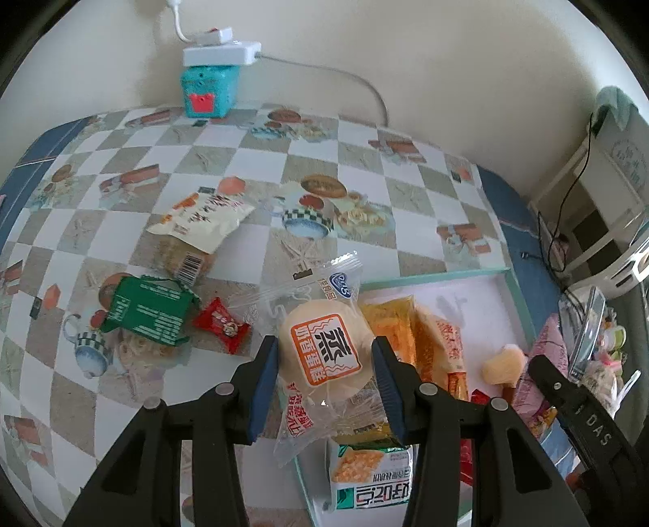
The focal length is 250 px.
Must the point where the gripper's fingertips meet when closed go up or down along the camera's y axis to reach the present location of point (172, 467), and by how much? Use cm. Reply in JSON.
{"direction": "down", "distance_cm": 2.2}

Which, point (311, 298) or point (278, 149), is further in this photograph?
point (278, 149)

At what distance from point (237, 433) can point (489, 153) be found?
605 millimetres

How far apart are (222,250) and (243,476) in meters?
0.190

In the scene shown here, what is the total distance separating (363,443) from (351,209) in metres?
0.225

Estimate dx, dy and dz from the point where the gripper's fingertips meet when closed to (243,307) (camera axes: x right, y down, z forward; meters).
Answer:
(-0.064, -0.011, 0.062)

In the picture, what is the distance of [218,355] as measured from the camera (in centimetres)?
17.1

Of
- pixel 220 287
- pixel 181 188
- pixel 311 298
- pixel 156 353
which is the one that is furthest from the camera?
pixel 181 188

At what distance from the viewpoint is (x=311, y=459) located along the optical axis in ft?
0.485

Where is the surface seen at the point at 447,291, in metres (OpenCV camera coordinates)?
(0.133, 0.014, 0.244)

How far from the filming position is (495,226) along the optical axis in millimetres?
333

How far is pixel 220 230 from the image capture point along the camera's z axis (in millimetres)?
171

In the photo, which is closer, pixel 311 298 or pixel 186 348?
pixel 311 298

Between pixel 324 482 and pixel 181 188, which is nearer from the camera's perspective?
pixel 324 482

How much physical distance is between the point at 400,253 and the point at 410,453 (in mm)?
191

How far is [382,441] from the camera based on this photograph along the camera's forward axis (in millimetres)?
139

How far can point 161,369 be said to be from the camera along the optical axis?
153 mm

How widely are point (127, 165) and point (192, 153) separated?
9.8 centimetres

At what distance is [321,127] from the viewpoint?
0.336 meters

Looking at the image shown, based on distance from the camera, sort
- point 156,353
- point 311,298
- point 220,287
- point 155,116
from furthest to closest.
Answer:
point 155,116 > point 220,287 > point 156,353 > point 311,298

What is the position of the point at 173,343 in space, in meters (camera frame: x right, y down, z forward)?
(-0.101, 0.044, 0.142)

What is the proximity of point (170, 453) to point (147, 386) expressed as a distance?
0.132 m

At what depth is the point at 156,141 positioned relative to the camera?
0.846 feet

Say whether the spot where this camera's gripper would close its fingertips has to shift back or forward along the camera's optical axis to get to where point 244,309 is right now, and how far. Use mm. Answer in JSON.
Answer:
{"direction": "forward", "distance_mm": 61}

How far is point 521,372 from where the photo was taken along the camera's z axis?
0.580 feet

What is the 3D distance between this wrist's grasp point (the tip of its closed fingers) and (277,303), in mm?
33

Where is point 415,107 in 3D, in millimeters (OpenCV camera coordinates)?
(165, -305, 346)
